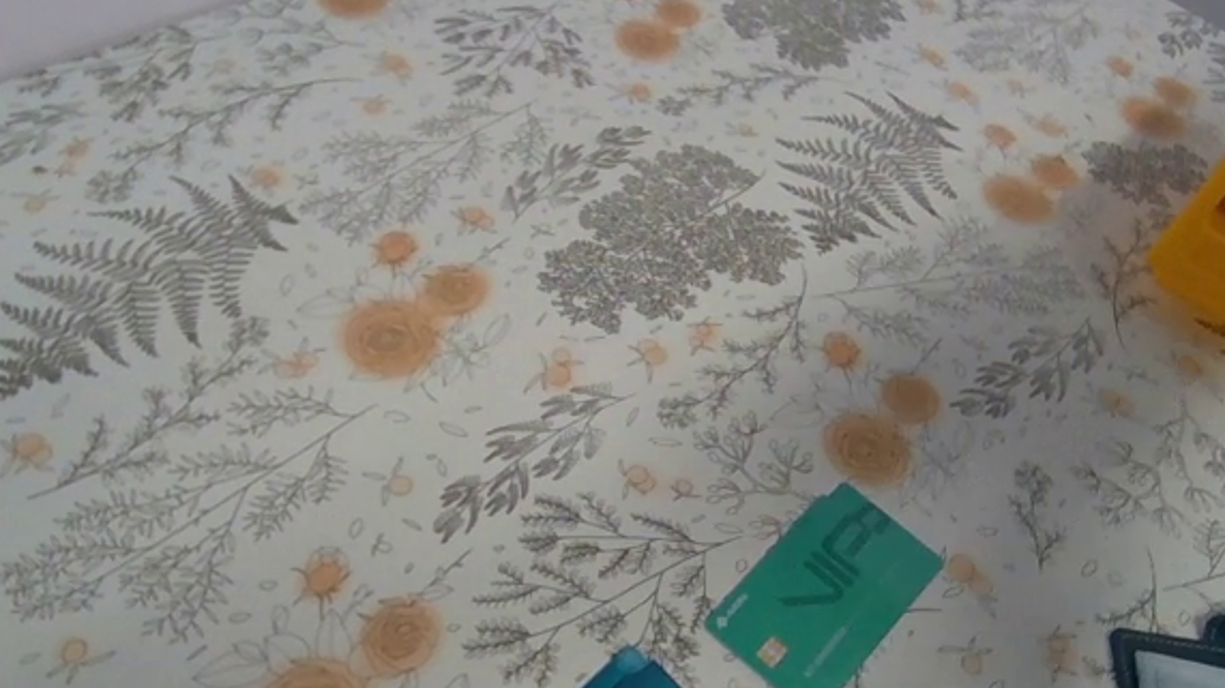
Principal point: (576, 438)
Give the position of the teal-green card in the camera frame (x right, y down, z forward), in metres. [0.102, 0.061, 0.374]
